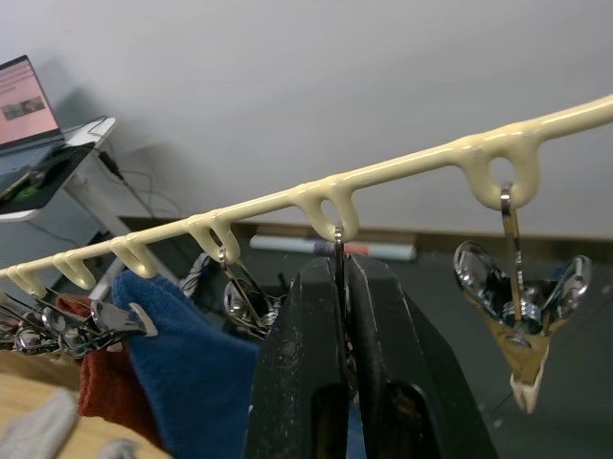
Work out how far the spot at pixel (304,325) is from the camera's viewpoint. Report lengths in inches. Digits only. 2.7
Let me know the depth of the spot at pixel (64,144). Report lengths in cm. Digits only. 103.2
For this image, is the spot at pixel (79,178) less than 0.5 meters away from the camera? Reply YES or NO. NO
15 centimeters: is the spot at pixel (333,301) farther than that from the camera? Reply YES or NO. NO
